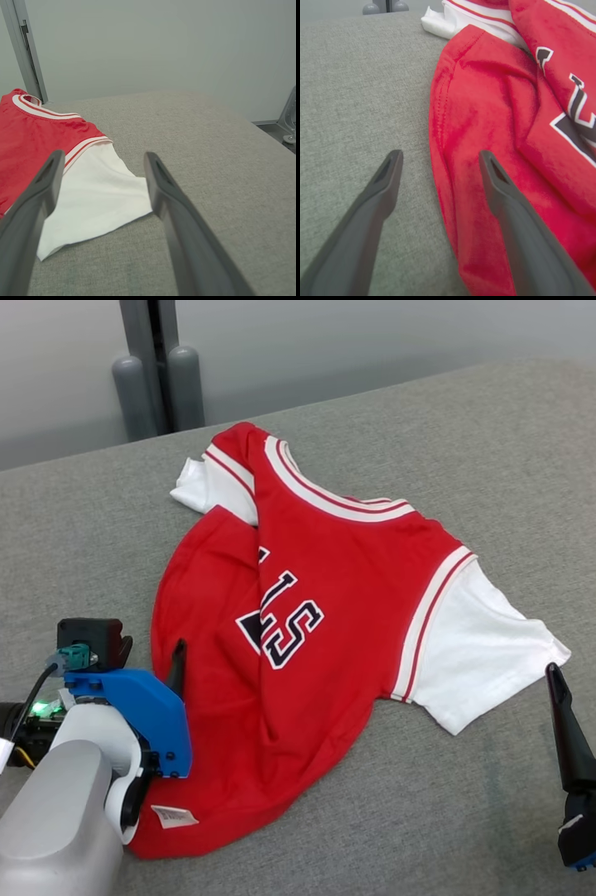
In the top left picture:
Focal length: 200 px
| more distant: the point at 280,210 or the point at 252,267 | The point at 280,210 |
| viewer distance to the point at 159,53 | 66cm |
| the point at 180,158-the point at 45,198 closer to camera | The point at 45,198 |
| the point at 276,225 distance from viewpoint | 21cm |
